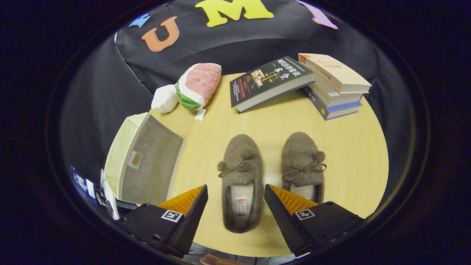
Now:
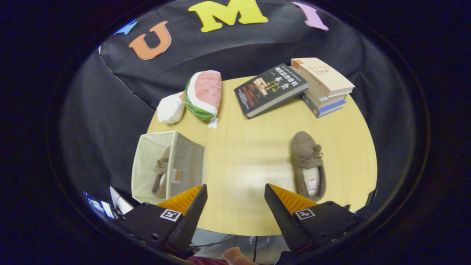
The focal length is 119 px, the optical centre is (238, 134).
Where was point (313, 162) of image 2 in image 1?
[309, 176]
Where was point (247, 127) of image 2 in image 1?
[234, 122]
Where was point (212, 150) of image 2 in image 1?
[191, 144]
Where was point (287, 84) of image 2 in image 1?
[288, 75]
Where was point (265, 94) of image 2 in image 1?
[260, 85]
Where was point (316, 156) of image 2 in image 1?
[316, 169]
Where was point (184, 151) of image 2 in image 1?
[153, 136]
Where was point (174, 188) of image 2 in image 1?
[129, 172]
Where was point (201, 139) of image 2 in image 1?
[183, 130]
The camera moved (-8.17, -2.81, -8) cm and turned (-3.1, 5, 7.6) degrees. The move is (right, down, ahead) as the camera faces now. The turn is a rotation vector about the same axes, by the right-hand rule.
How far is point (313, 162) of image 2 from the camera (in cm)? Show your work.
In image 1: (309, 176)
Lens distortion: too large to triangulate
Estimated depth ≈ 26.2 cm
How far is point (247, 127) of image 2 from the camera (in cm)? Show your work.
In image 1: (234, 122)
Lens distortion: small
With the camera's turn undone = (234, 122) rotated by (3.1, -5, -7.6) degrees = (222, 117)
Disparity in x = 222 − 247 = -25 px
Pixels from centre = 222 − 238 = -16 px
Depth = (focal length × move right − pixels from centre × move ahead) ÷ disparity = (119 × (-8.17) − (-16) × (-8)) ÷ (-25) = (-972.23 − 128) ÷ (-25) = -1100.23 ÷ (-25) = 44.0 cm
